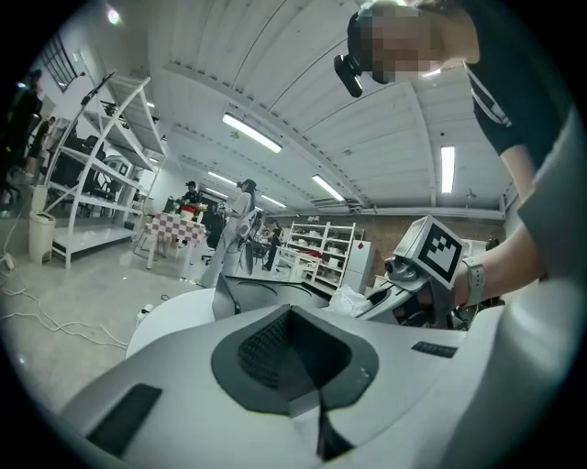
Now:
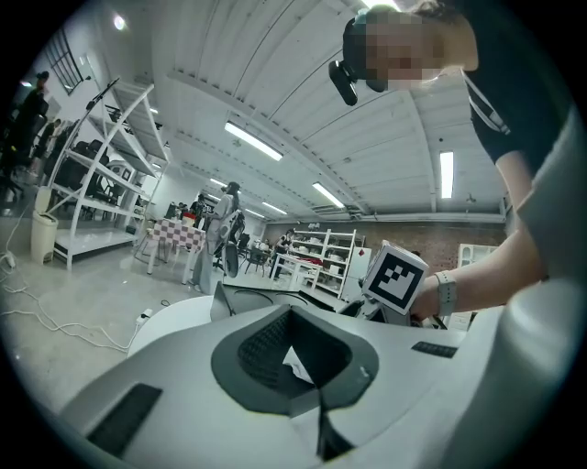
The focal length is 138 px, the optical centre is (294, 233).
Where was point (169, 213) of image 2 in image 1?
[167, 208]
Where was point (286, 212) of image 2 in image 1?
[285, 204]
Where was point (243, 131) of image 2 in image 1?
[241, 123]
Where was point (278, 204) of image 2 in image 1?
[277, 197]
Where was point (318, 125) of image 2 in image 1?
[318, 117]
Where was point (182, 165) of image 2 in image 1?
[180, 158]
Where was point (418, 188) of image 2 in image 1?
[418, 182]
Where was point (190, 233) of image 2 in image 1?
[189, 226]
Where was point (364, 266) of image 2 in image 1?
[363, 258]
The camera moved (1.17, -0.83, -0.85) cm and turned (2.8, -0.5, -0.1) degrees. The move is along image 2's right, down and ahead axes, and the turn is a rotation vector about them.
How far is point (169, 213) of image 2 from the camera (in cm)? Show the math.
Match in image 1: (167, 208)
Lens distortion: too large to triangulate
Estimated depth ≈ 439.4 cm
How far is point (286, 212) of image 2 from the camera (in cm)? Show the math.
Match in image 1: (285, 204)
Lens distortion: small
Without the rotation = (285, 204) rotated by (-2.8, 0.5, 0.1) degrees = (286, 211)
Parallax in y = 211 − 212 = -1 px, too small to triangulate
Estimated depth ≈ 557.7 cm
